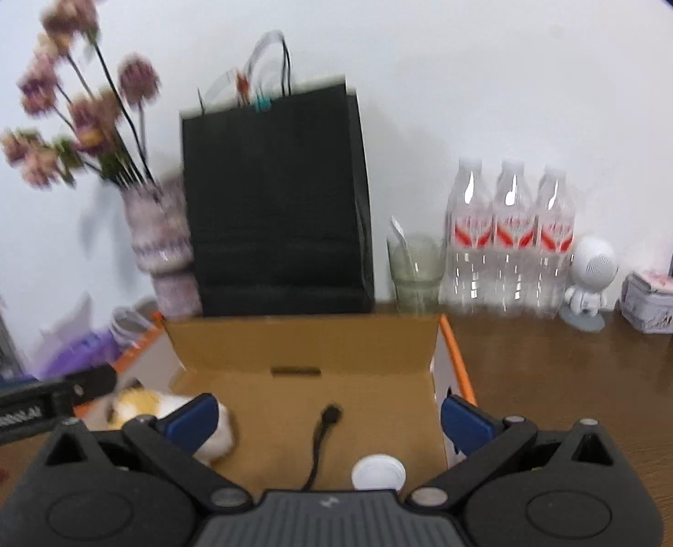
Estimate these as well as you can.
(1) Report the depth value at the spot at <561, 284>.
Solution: 0.438 m
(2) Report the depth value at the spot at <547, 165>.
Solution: 0.401 m
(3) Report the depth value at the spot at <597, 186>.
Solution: 0.409 m
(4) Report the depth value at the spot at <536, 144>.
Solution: 0.419 m
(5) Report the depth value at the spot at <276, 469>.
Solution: 0.256 m
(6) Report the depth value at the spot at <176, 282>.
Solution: 0.530 m
